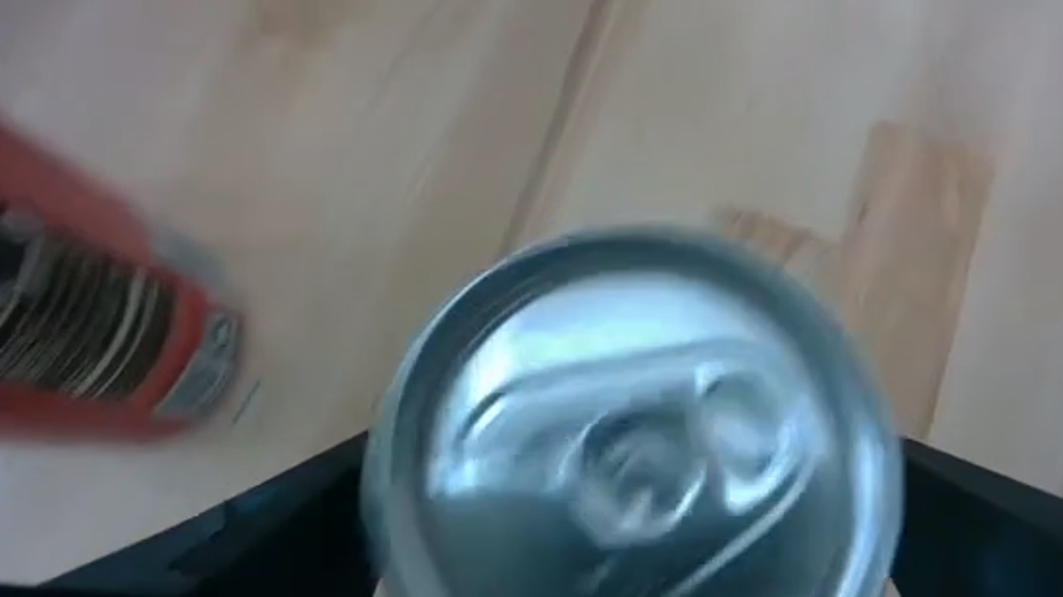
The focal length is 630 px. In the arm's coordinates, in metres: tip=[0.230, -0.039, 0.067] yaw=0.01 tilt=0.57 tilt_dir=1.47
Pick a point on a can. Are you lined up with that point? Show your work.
Can: at (634, 467)
Where the gripper would land: (631, 453)
Gap right in the image ≈ -0.003 m
Gap up in the image ≈ -0.003 m
Image right, in the arm's axes = (cos(yaw), sin(yaw)) = (cos(0.01), sin(0.01)) = (1.000, 0.010)
Image up, in the arm's axes = (-sin(yaw), cos(yaw)) = (-0.010, 1.000)
Move = gap right · image right + gap up · image up = -0.003 · (1.000, 0.010) + (-0.003) · (-0.010, 1.000) = (-0.003, -0.003) m
Target = tip + move = (0.230, -0.039) + (-0.003, -0.003) = (0.227, -0.042) m
Length of the move = √((-0.003)² + (-0.003)²) = 0.004 m
Lined up (within 0.02 m)? 0.004 < 0.02, so yes
